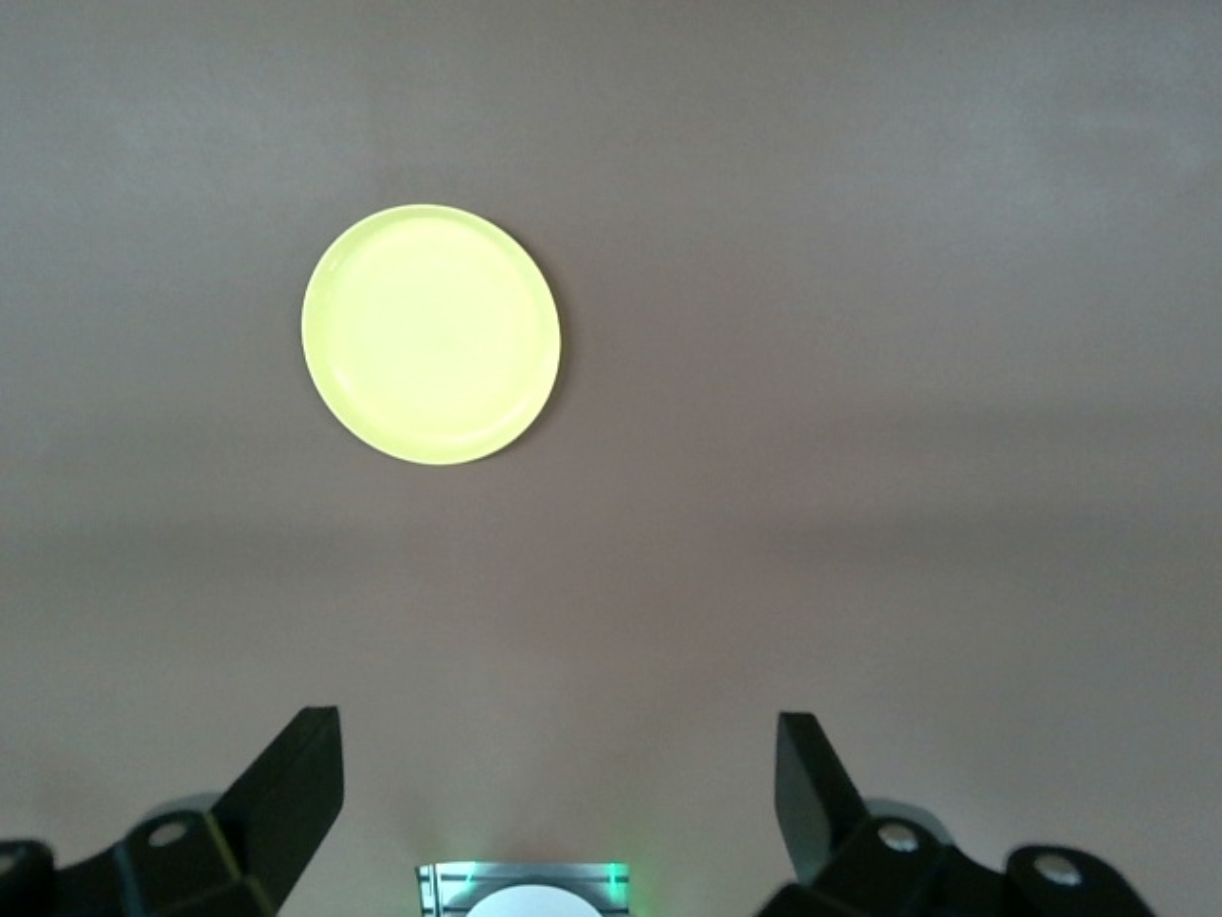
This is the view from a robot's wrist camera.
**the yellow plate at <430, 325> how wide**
18.5 cm

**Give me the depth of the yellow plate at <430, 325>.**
54.2 cm

